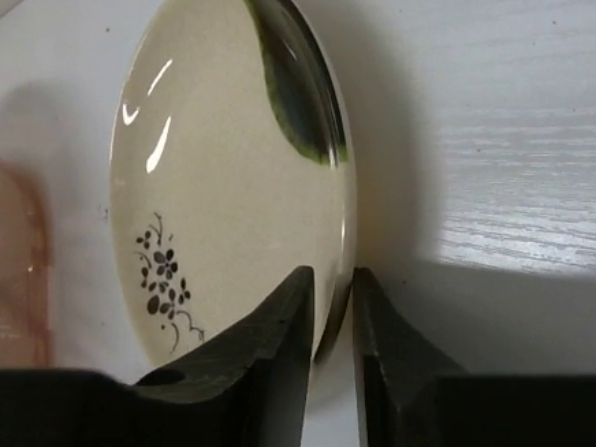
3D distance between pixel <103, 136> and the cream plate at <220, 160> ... 0.123 m.
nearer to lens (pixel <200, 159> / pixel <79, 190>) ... Pixel <200, 159>.
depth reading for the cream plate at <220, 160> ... 0.189 m.
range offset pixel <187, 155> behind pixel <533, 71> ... 0.100 m.
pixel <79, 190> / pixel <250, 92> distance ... 0.178 m.
